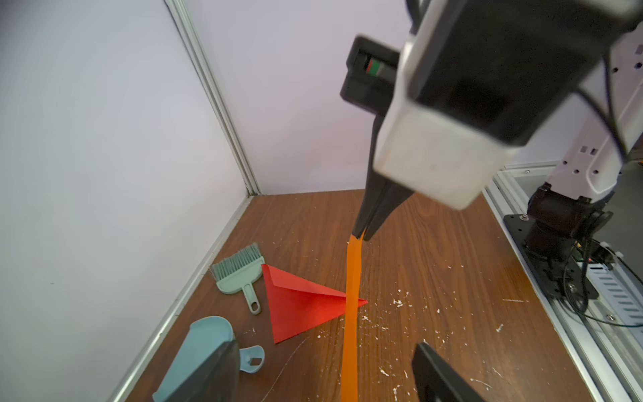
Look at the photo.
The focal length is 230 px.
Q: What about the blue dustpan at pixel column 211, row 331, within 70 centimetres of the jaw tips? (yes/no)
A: Yes.
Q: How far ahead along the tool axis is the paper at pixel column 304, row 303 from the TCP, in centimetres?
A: Looks like 27.2 centimetres.
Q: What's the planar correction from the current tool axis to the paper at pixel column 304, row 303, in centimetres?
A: Go 3.5 centimetres left and 26.1 centimetres down.
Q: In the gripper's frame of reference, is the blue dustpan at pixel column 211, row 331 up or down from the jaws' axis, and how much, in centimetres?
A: Go 29.9 centimetres down.
